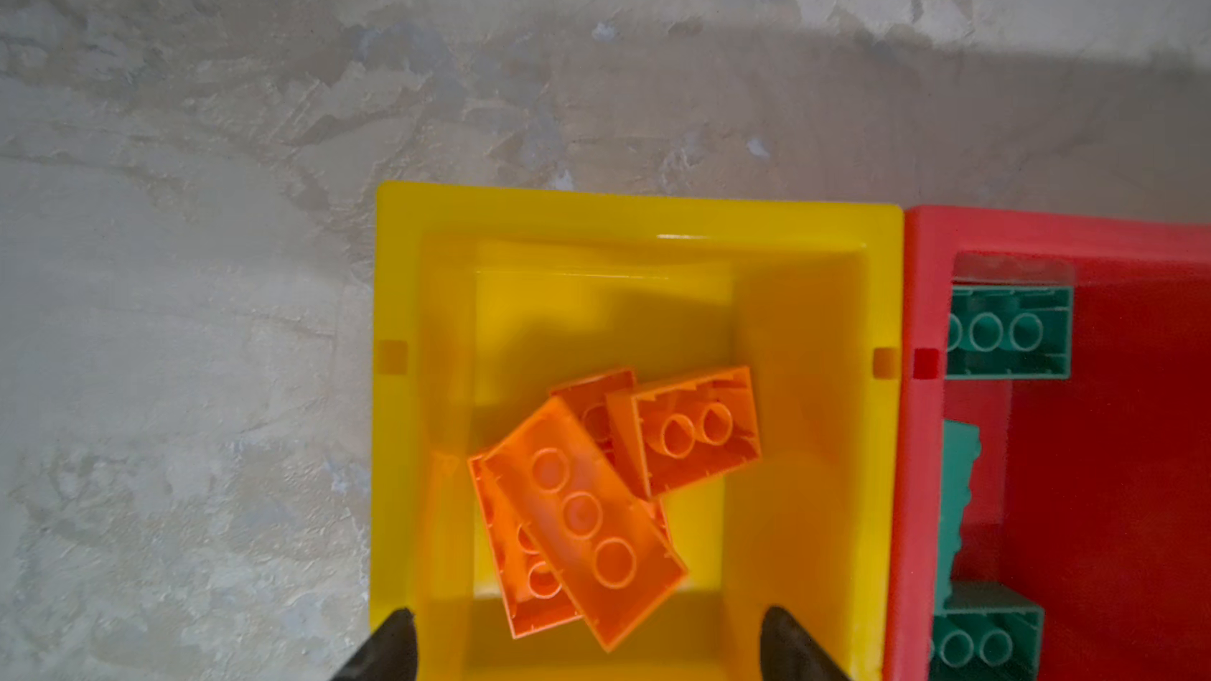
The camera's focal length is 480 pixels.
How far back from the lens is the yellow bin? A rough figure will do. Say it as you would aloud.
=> Eighteen centimetres.
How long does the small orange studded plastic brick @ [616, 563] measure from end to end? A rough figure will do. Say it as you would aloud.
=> Seven centimetres.
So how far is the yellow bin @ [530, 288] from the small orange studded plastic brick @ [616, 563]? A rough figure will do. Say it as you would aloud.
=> Nine centimetres.
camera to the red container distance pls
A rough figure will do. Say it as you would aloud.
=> Sixteen centimetres.
